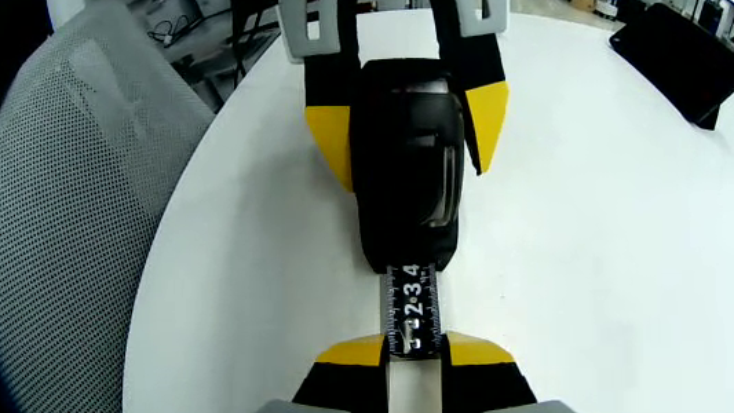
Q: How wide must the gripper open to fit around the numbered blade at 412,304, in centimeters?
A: Around 2.2 centimeters, I'd say.
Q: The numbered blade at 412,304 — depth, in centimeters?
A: Depth: 12.4 centimeters.
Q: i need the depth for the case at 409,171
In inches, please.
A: Around 4.1 inches.
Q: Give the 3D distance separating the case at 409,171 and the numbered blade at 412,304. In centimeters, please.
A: roughly 6.0 centimeters
